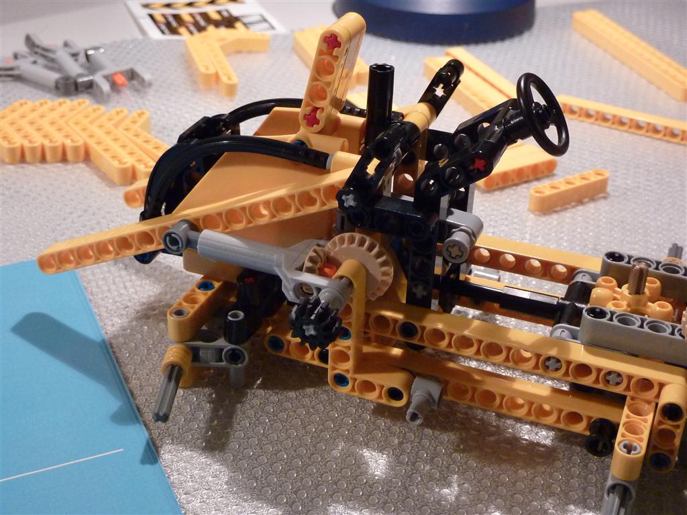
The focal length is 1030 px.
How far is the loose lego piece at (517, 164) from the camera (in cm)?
43.5
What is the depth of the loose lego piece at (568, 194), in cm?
41.7
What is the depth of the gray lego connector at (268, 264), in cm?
28.5
